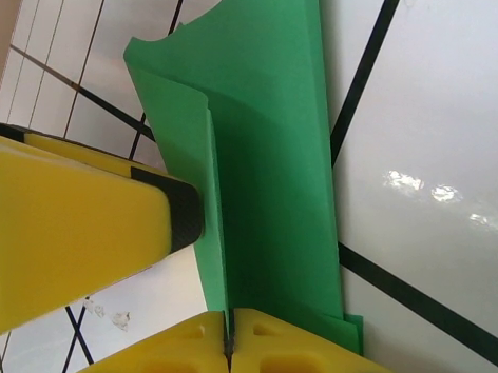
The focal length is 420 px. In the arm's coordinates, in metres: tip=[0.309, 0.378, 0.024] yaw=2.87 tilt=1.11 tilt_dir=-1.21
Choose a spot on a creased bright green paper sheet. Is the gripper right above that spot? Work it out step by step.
Creased bright green paper sheet: pixel (244, 67)
Going straight down, the gripper lands at: (272, 333)
Gap right in the picture ≈ 0.001 m
Gap up in the picture ≈ 0.071 m
Picture right, in the arm's axes = (cos(yaw), sin(yaw)) = (cos(2.87), sin(2.87)) = (-0.963, 0.268)
Picture up, in the arm's axes = (-sin(yaw), cos(yaw)) = (-0.268, -0.963)
Move = gap right × picture right + gap up × picture up = 0.001 × (-0.963, 0.268) + 0.071 × (-0.268, -0.963) = (-0.020, -0.068) m
Target = tip + move = (0.309, 0.378) + (-0.020, -0.068) = (0.289, 0.310) m
Distance to move = √((-0.020)² + (-0.068)²) = 0.071 m
Lined up (within 0.02 m)? 0.071 ≥ 0.02, so no
